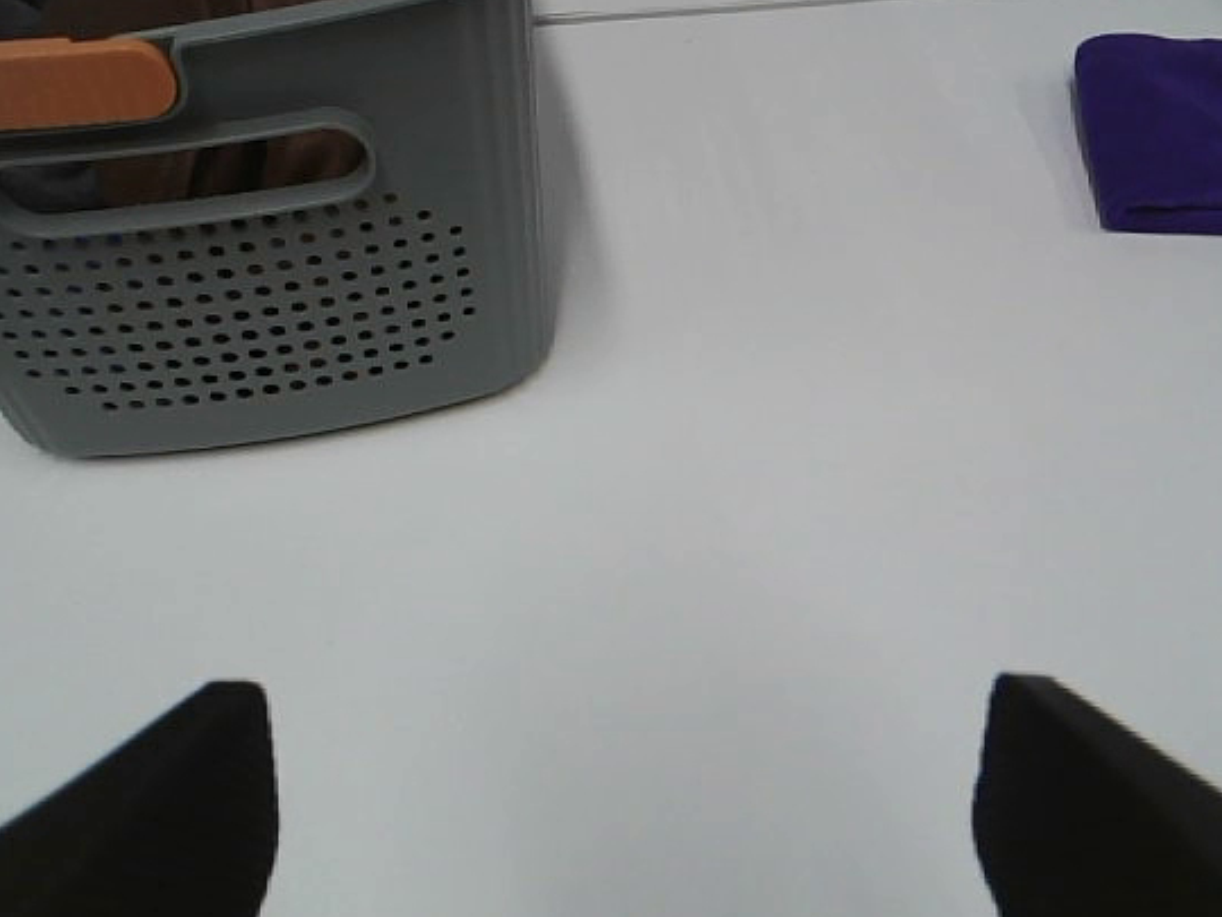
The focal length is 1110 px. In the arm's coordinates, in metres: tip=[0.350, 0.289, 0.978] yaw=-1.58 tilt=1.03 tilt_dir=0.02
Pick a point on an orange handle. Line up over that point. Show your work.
Orange handle: at (41, 84)
Spot straight below the gripper: below the image
Error right in the image ≈ -0.169 m
Error up in the image ≈ 0.236 m
Image right, in the arm's axes = (cos(yaw), sin(yaw)) = (cos(-1.58), sin(-1.58)) = (-0.009, -1.000)
Image up, in the arm's axes = (-sin(yaw), cos(yaw)) = (1.000, -0.009)
Move = error right × image right + error up × image up = -0.169 × (-0.009, -1.000) + 0.236 × (1.000, -0.009) = (0.238, 0.167) m
New position = tip + move = (0.350, 0.289) + (0.238, 0.167) = (0.588, 0.456) m
Length of the move = √(0.238² + 0.167²) = 0.291 m
Lined up to begin with (within 0.02 m)? 0.291 ≥ 0.02, so no
